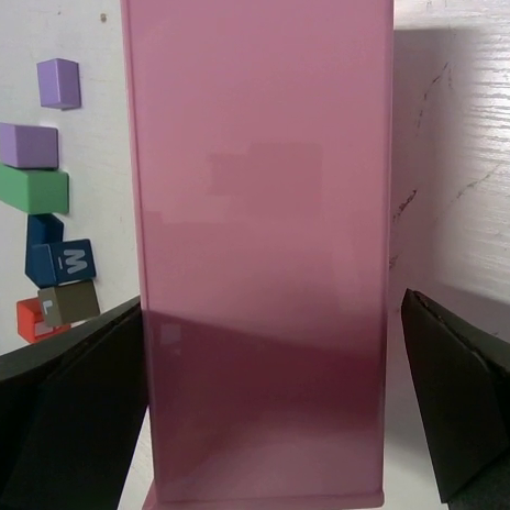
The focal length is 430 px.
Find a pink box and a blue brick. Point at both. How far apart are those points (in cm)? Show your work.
Pink box: pixel (262, 80), depth ~ 11.3 cm
Blue brick: pixel (66, 262), depth ~ 31.0 cm
Gap across the image ~ 17.0 cm
Depth gap = 31.0 - 11.3 = 19.7 cm
Distance = sqrt(gap across the image**2 + depth gap**2) = sqrt(17.0**2 + 19.7**2) = 26.0 cm
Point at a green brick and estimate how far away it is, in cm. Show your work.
Pixel: (34, 191)
Edges: (27, 212), (33, 171)
Apparent span = sqrt((33 - 27)**2 + (212 - 171)**2) = 41 px
Physical span ~ 3.1 cm
Distance = focal length * physical span / apparent span = 430 * 3.1 / 41 = 32.5 cm
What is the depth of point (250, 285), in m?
0.122
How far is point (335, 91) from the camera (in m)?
0.114
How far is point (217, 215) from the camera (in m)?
0.119
